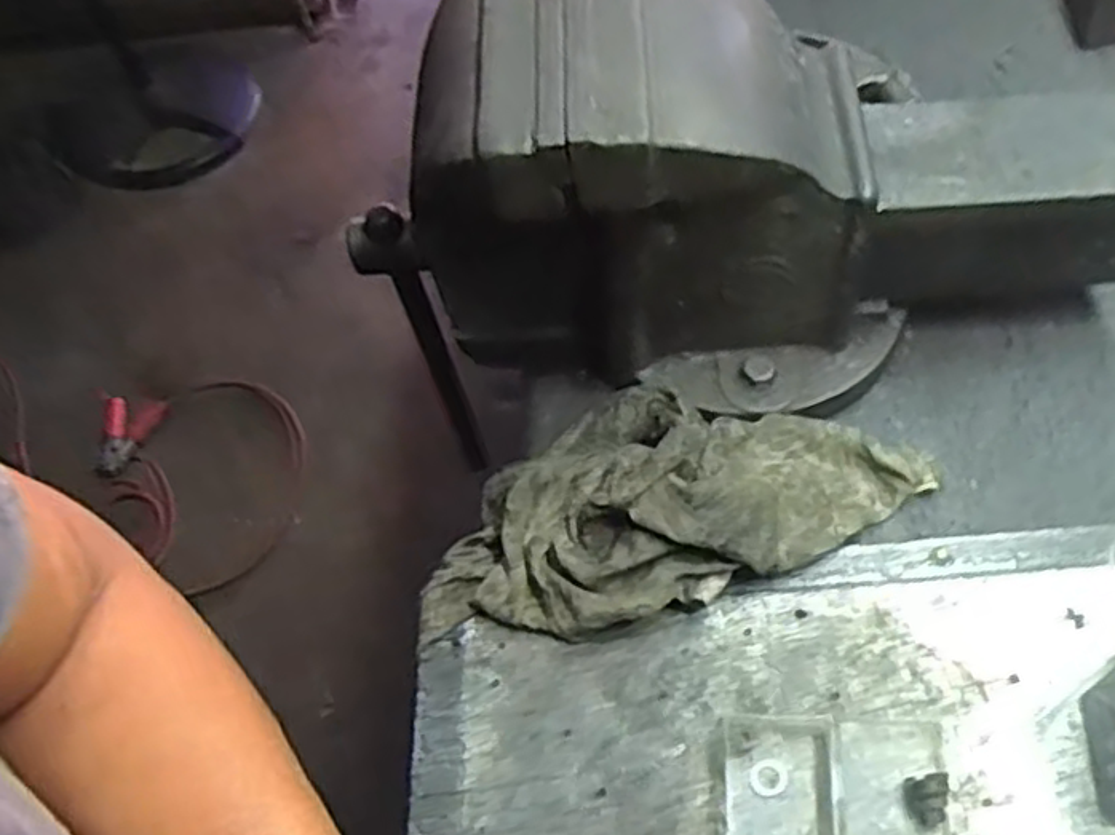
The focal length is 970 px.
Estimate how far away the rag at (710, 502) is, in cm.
66.7
